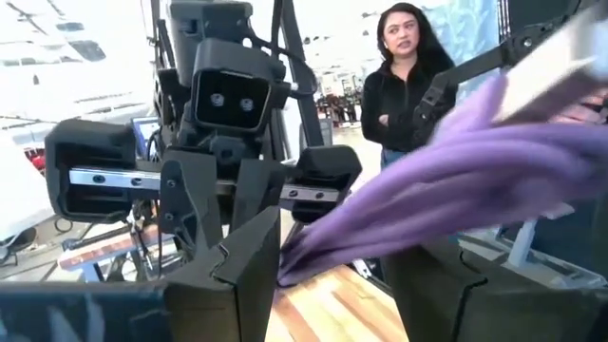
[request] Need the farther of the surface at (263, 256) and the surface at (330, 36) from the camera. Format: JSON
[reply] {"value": "surface at (330, 36)"}
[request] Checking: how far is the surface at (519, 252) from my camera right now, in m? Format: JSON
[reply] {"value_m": 1.26}
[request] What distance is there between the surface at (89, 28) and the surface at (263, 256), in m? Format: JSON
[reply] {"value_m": 5.33}
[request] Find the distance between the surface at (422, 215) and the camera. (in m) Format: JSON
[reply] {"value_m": 0.09}
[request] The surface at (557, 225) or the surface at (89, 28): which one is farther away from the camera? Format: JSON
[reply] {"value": "surface at (89, 28)"}
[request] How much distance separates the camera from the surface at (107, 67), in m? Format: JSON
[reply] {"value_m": 4.33}
